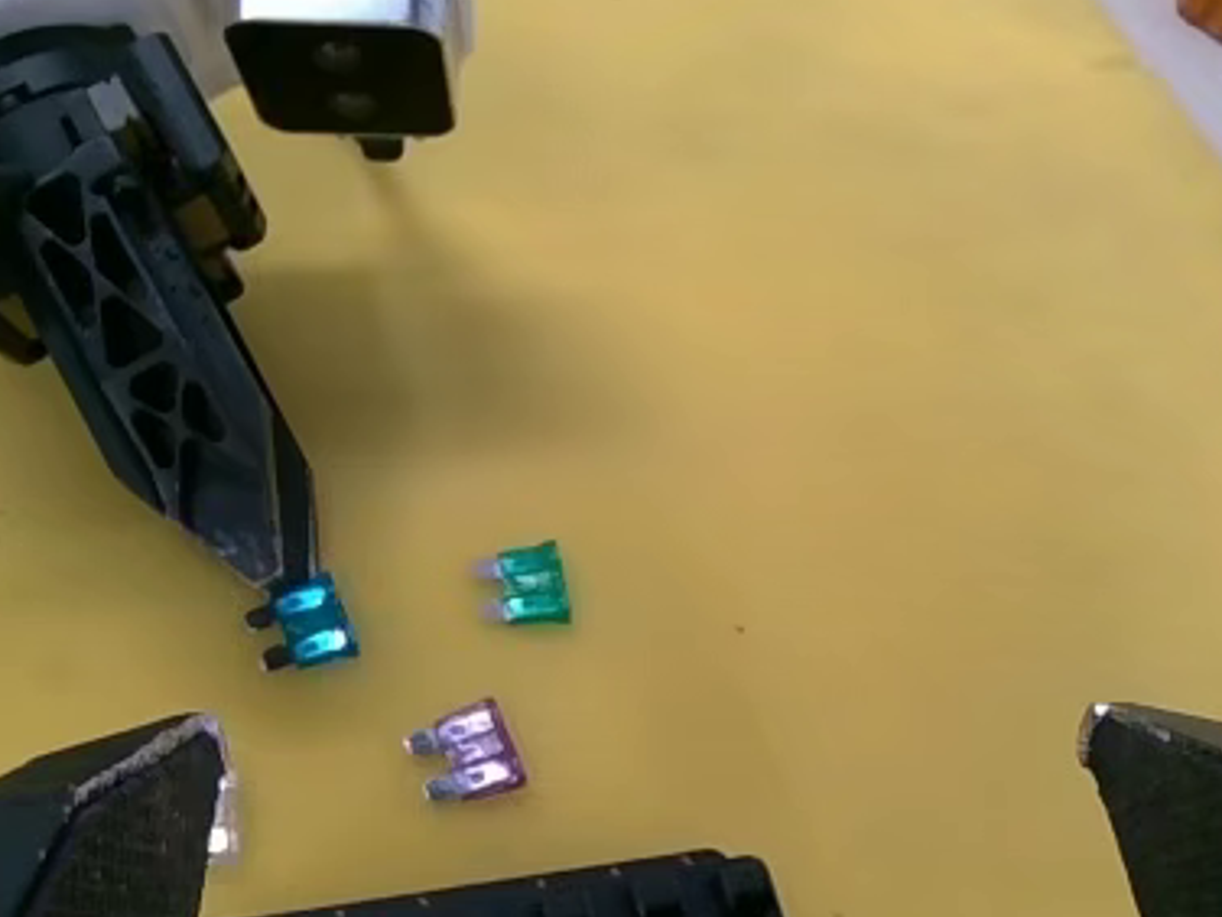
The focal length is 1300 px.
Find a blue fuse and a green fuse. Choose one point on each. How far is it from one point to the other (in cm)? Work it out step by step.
Blue fuse: pixel (307, 616), depth ≈ 23.8 cm
Green fuse: pixel (524, 570), depth ≈ 26.0 cm
Offset in the image plane ≈ 4.1 cm
Depth offset = 26.0 - 23.8 = 2.2 cm
Distance = sqrt(offset in the image plane^2 + depth offset^2) = sqrt(4.1^2 + 2.2^2) = 4.7 cm
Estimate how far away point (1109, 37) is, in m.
0.411
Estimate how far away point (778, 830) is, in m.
0.244
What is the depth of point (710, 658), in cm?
26.3
